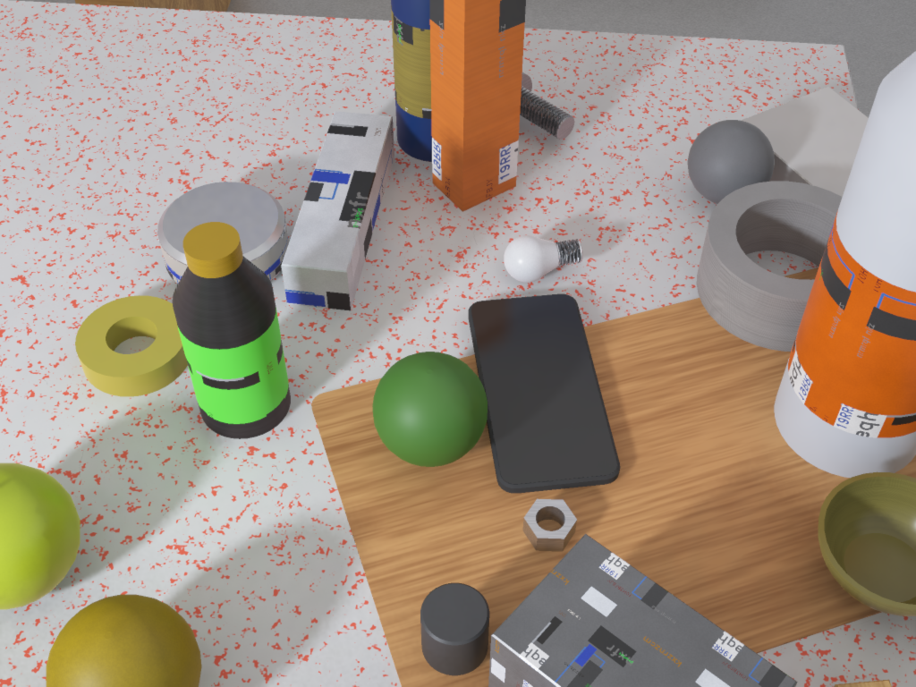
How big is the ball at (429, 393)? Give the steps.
Real size ≈ 6.5 cm
Endpoints: (429, 351), (429, 466)
Size in the image = 466 - 351 = 115 px
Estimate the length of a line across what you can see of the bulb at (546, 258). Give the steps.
Real size ≈ 5.4 cm
Endpoints: (504, 258), (581, 258)
Size in the image = 581 - 504 = 77 px
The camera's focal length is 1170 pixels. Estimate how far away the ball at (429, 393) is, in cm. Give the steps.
Distance from the camera = focal length * real size / size in the image = 1170 * 6.5 / 115 = 66.1 cm
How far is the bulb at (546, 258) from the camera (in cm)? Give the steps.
Distance from the camera = focal length * real size / size in the image = 1170 * 5.4 / 77 = 82.1 cm
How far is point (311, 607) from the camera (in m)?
0.630
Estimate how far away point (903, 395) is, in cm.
62.7
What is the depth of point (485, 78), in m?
0.764
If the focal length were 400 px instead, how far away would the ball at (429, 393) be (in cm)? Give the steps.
Distance from the camera = focal length * real size / size in the image = 400 * 6.5 / 115 = 22.6 cm
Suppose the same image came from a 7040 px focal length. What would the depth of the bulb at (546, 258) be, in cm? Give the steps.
Distance from the camera = focal length * real size / size in the image = 7040 * 5.4 / 77 = 493.7 cm
